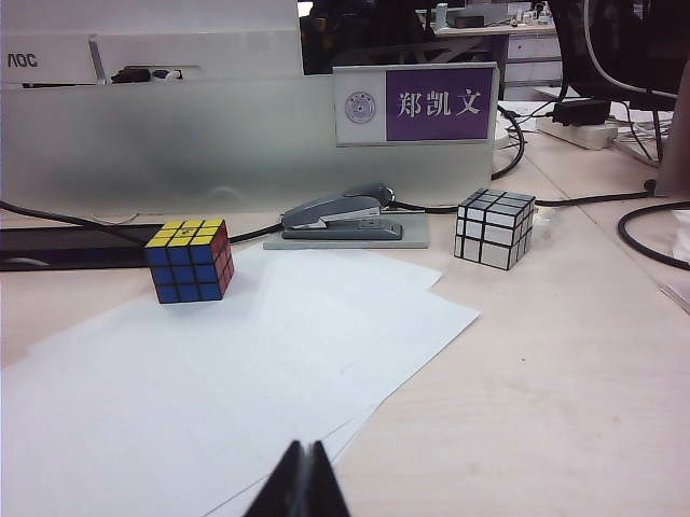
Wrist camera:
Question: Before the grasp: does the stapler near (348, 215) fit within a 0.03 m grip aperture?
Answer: No.

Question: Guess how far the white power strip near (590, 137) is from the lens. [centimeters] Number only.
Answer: 80

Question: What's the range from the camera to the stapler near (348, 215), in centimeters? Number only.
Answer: 53

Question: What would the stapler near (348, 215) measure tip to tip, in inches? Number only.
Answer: 4

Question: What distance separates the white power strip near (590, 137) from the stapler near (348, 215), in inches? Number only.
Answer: 20

